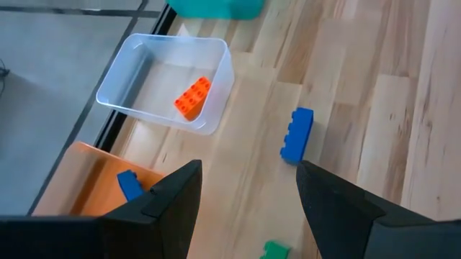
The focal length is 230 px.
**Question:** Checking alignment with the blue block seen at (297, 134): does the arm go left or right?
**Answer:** right

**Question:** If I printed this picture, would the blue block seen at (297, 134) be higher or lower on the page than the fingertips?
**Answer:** higher

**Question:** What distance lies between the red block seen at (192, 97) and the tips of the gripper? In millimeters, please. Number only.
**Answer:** 257

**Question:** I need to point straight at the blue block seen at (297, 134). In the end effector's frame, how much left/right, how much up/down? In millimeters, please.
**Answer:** 65 to the right, 41 down

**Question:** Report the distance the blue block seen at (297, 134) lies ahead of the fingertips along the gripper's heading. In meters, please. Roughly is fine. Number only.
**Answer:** 0.16

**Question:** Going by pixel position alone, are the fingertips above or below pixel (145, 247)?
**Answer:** above

